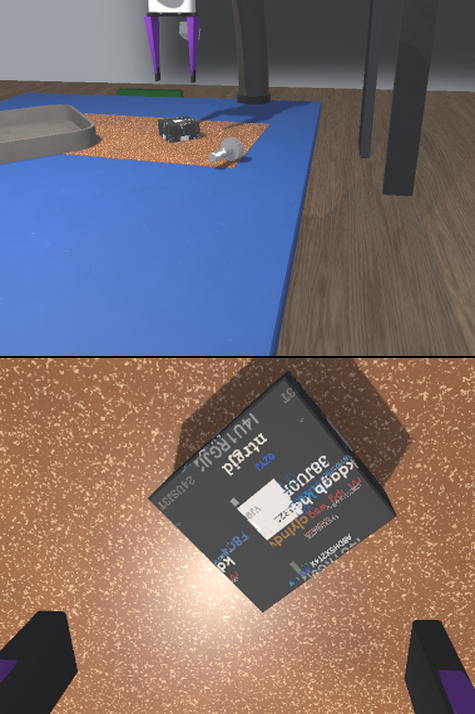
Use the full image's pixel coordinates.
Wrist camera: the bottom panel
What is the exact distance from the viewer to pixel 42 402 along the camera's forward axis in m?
0.18

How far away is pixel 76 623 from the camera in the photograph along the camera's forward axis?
22.6 centimetres

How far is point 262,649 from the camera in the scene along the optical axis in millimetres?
219

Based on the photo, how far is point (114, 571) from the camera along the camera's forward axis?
0.695 ft

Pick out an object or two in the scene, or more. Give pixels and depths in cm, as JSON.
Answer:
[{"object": "box", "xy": [274, 495], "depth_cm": 15.3}]

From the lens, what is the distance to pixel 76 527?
8.09 inches

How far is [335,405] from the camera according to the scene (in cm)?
16.9
